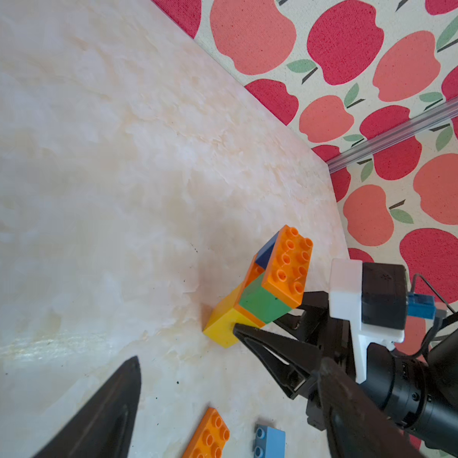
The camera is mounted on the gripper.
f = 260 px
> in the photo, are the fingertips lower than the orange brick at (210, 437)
no
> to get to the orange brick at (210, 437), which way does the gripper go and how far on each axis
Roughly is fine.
left 2 cm, down 19 cm and forward 7 cm
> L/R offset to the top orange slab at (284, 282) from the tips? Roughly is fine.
right 4 cm
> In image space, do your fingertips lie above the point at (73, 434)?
yes
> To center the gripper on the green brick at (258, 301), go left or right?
right
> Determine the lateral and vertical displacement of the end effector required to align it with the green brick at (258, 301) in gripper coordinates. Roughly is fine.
right 2 cm and down 5 cm
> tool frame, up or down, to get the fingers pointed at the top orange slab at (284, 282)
down
